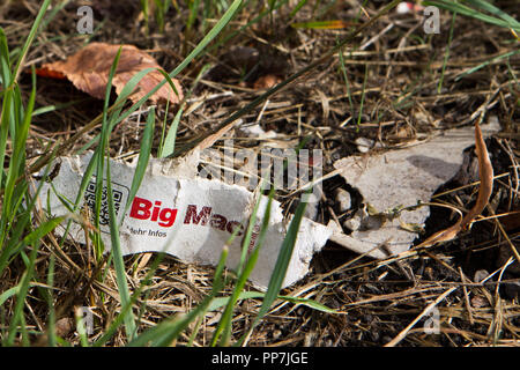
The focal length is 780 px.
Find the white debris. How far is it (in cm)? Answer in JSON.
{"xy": [402, 186], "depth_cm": 33.8}
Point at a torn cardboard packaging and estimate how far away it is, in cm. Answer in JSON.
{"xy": [184, 216], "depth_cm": 31.0}
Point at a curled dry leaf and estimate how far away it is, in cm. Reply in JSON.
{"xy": [101, 66], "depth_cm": 37.0}
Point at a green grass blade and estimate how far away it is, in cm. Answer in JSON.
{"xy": [142, 157], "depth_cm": 27.6}
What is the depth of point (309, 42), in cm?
40.9
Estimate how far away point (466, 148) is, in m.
0.354
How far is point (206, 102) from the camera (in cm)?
37.9
